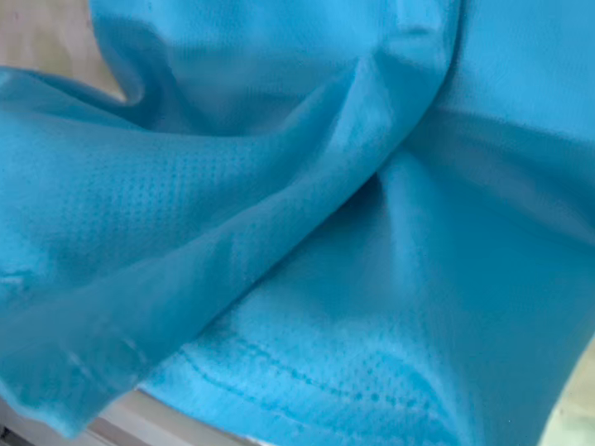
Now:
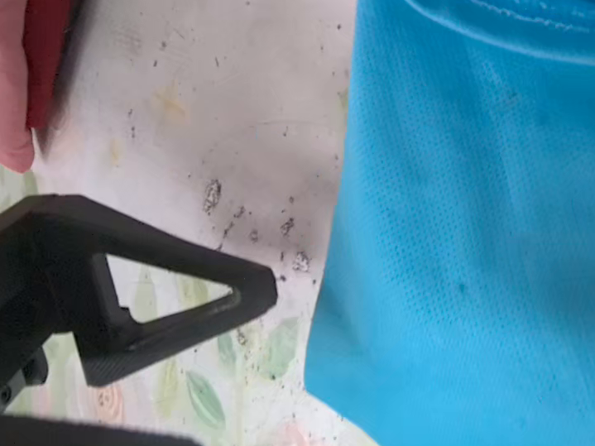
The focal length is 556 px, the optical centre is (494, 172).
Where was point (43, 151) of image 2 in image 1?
out of view
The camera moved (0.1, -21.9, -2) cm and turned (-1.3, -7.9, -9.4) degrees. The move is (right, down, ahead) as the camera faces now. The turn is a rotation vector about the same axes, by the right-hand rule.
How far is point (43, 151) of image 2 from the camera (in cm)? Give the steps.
Same point in image 1: out of view, so can't triangulate
Estimated depth ≈ 37.9 cm
